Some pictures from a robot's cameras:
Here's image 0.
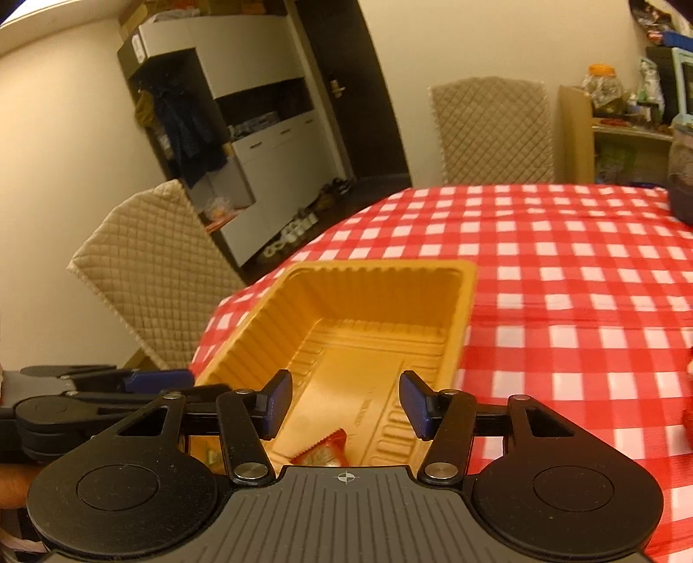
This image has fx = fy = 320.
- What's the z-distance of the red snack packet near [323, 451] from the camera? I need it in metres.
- 0.233 m
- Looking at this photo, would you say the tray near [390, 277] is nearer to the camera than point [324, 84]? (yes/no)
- yes
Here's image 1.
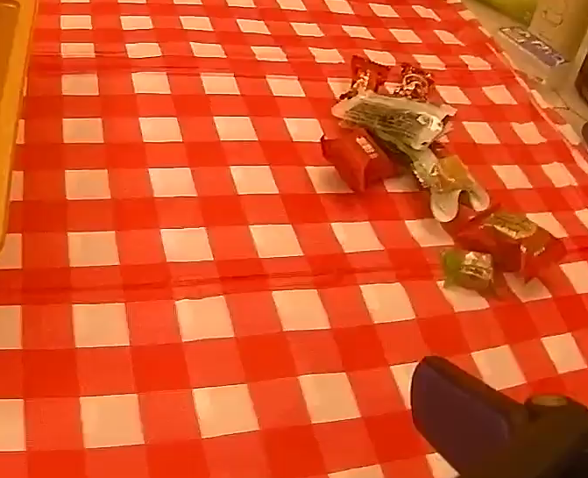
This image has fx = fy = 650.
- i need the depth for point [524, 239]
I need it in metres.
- 0.409 m
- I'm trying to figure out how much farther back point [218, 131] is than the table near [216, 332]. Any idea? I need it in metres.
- 0.125 m
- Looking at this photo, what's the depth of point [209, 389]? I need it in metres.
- 0.319 m
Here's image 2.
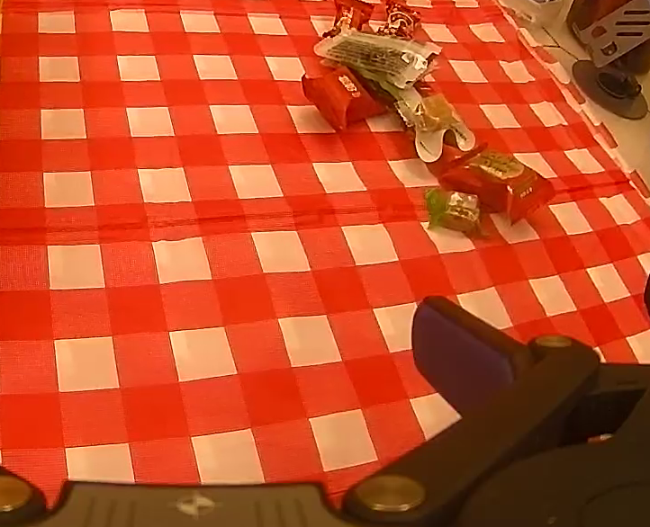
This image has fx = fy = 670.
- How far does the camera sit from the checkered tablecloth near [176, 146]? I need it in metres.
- 0.398 m
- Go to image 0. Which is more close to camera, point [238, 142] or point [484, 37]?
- point [484, 37]
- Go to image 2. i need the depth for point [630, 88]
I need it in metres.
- 0.605 m
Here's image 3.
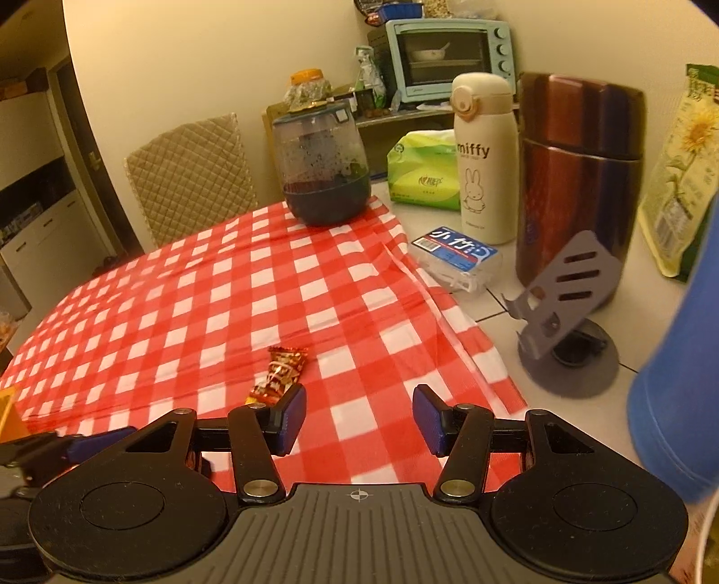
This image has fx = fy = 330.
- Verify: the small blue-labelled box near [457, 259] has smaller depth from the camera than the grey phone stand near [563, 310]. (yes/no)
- no
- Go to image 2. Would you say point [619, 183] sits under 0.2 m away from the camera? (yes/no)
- no
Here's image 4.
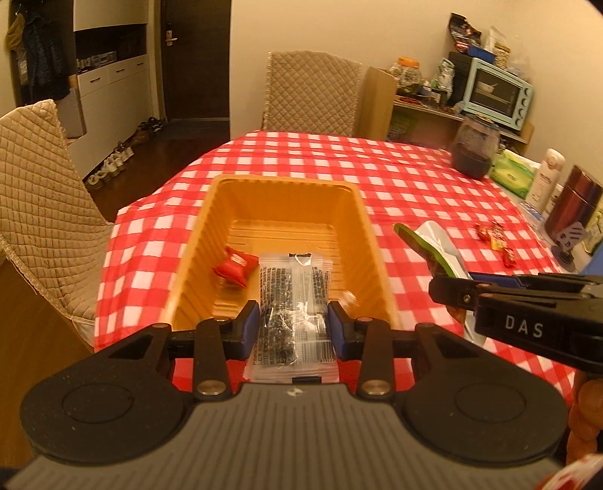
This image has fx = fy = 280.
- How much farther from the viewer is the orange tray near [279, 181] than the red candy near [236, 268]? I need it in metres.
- 0.087 m
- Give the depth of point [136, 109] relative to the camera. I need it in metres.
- 2.349 m
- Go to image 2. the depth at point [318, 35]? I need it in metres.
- 0.519 m
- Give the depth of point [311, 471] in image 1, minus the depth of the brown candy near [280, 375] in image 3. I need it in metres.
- 0.048 m
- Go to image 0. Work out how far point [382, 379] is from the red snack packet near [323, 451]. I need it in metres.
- 0.091 m
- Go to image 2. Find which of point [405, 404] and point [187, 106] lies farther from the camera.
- point [187, 106]
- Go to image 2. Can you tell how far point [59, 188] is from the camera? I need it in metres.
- 0.352 m
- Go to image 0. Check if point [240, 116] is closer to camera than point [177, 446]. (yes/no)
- no
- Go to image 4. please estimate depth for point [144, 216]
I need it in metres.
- 0.422 m
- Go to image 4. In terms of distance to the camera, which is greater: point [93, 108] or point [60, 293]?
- point [93, 108]
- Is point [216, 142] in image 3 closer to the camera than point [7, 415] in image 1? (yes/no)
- no
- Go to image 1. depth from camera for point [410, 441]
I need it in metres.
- 0.324 m
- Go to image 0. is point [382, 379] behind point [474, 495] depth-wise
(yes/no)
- yes
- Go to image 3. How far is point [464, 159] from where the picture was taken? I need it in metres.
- 0.310 m
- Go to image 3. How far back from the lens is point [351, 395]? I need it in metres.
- 0.239 m
